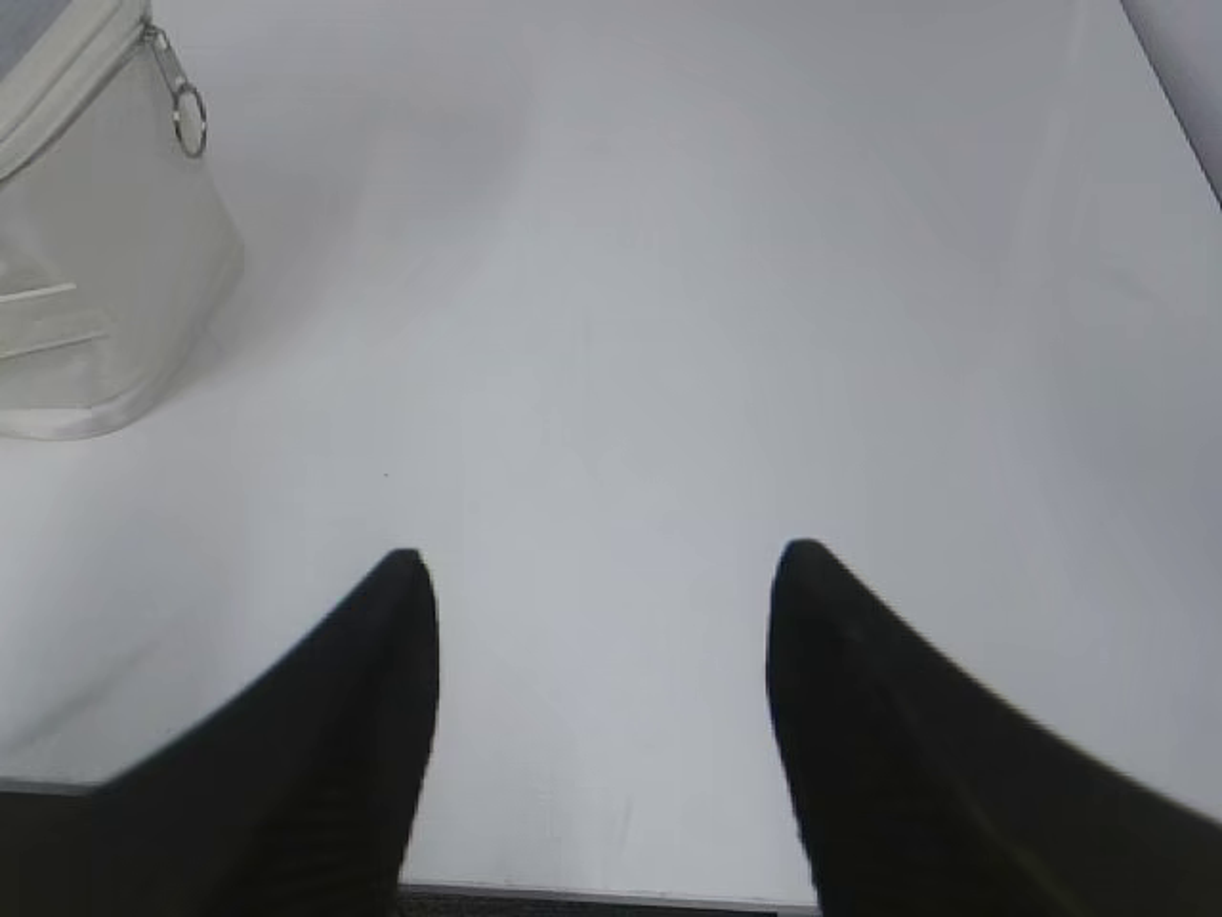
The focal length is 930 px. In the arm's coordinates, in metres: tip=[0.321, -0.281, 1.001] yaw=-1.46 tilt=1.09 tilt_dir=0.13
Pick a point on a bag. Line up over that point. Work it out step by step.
Bag: at (94, 249)
Spot straight below the gripper: below the picture
Offset right in the picture ≈ -0.194 m
Offset up in the picture ≈ 0.223 m
Picture right, in the arm's axes = (cos(yaw), sin(yaw)) = (cos(-1.46), sin(-1.46)) = (0.111, -0.994)
Picture up, in the arm's axes = (-sin(yaw), cos(yaw)) = (0.994, 0.111)
Move = offset right × picture right + offset up × picture up = -0.194 × (0.111, -0.994) + 0.223 × (0.994, 0.111) = (0.200, 0.218) m
Target = tip + move = (0.321, -0.281) + (0.200, 0.218) = (0.521, -0.063) m
Length of the move = √(0.200² + 0.218²) = 0.296 m
Lined up before the move (within 0.02 m)? 0.296 ≥ 0.02, so no
